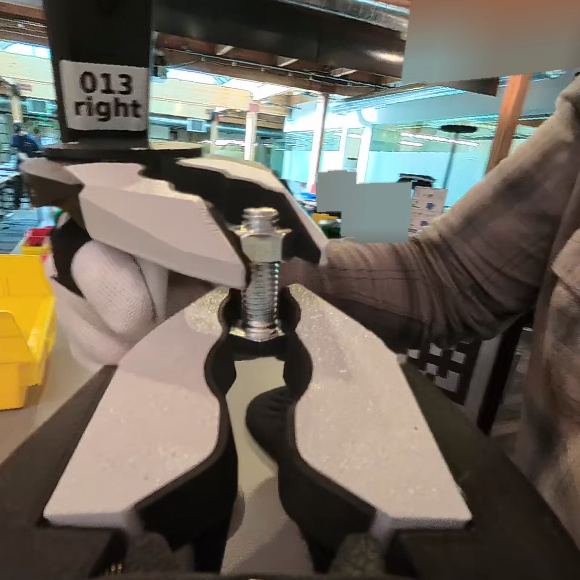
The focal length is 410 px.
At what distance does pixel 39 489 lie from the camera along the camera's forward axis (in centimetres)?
6.0

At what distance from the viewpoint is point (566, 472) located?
26.1 centimetres

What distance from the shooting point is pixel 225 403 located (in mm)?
81

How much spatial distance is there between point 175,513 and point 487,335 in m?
0.392

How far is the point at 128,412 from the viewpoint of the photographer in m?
0.076

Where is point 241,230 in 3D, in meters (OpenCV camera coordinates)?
(-0.013, -0.014, 0.101)

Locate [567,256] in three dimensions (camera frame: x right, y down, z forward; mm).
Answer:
(186, -20, 297)

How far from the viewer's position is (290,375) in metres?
0.103

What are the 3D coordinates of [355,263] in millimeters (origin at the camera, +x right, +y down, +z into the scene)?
(56, -21, 375)

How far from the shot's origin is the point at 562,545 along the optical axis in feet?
0.194

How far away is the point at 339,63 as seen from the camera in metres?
4.709

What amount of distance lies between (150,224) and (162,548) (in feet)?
0.250

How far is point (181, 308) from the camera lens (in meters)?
0.158

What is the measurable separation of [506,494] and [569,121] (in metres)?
0.352

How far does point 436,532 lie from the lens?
0.196 feet
